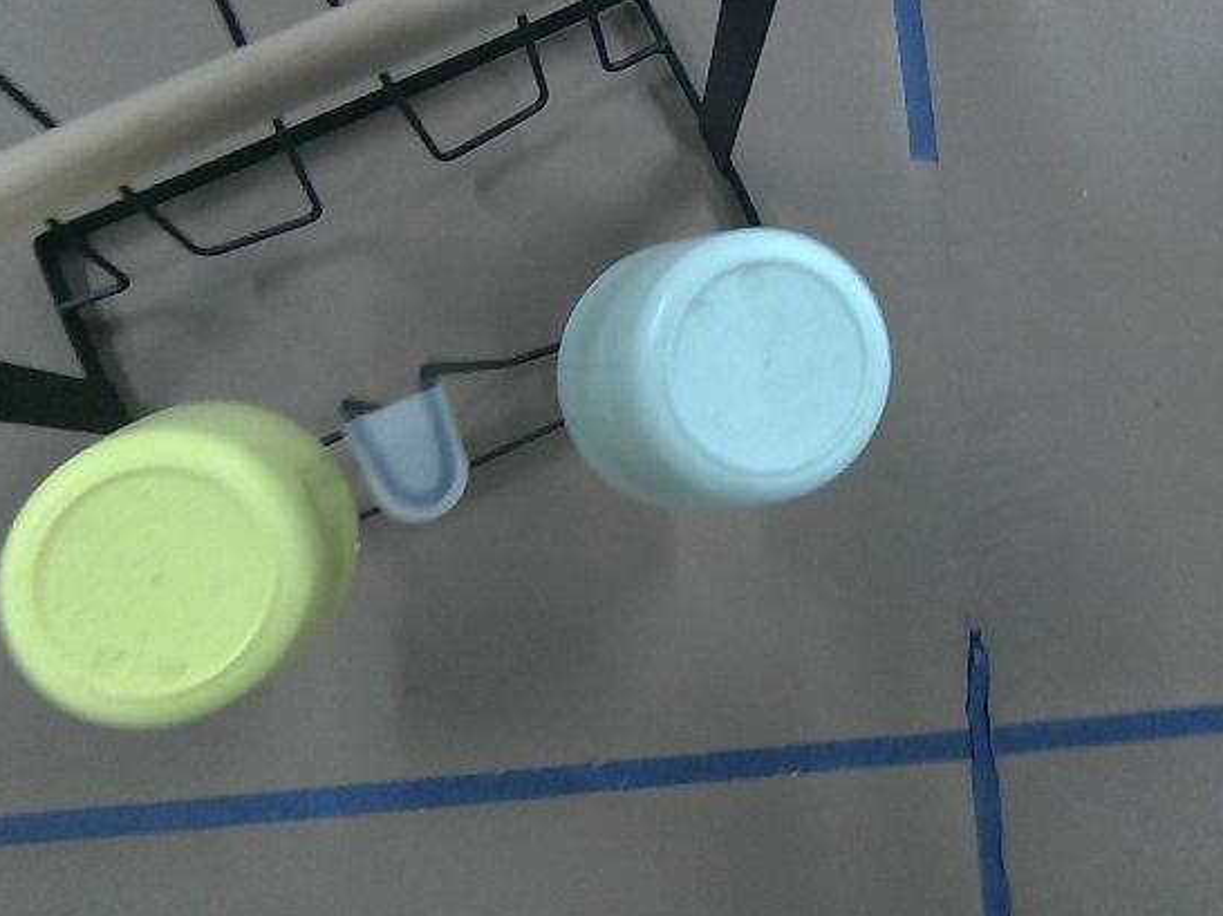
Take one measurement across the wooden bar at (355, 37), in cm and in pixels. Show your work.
Physical span: about 1.3 cm
Edges: (343, 6), (371, 74)
Apparent span = sqrt((371 - 343)^2 + (74 - 6)^2) = 74 px
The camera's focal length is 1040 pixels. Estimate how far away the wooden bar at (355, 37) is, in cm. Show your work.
Distance = focal length * physical span / apparent span = 1040 * 1.3 / 74 = 18.3 cm
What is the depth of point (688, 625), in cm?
36.4
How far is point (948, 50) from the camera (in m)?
0.391
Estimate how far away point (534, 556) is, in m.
0.364
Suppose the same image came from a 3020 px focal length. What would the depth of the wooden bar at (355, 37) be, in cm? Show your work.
Distance = focal length * physical span / apparent span = 3020 * 1.3 / 74 = 53.1 cm
